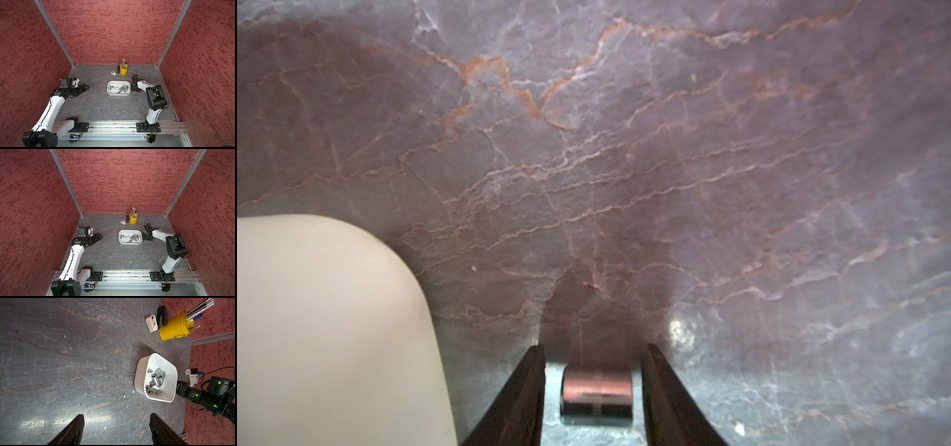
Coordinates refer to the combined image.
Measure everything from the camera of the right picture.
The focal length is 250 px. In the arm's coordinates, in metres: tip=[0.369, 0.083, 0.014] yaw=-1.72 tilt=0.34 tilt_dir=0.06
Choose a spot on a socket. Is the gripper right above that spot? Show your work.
Socket: pixel (597, 392)
Where the gripper would land: (591, 361)
Gap right in the image: about 0.003 m
Gap up in the image: about -0.005 m
Image right, in the arm's axes = (cos(yaw), sin(yaw)) = (cos(-1.72), sin(-1.72)) = (-0.149, -0.989)
Image up, in the arm's axes = (-sin(yaw), cos(yaw)) = (0.989, -0.149)
Move = gap right * image right + gap up * image up = 0.003 * (-0.149, -0.989) + (-0.005) * (0.989, -0.149) = (-0.005, -0.002) m
Goal = tip + move = (0.369, 0.083) + (-0.005, -0.002) = (0.364, 0.081) m
Distance to move = sqrt((-0.005)^2 + (-0.002)^2) = 0.005 m
Lined up (within 0.02 m)? 0.005 < 0.02, so yes
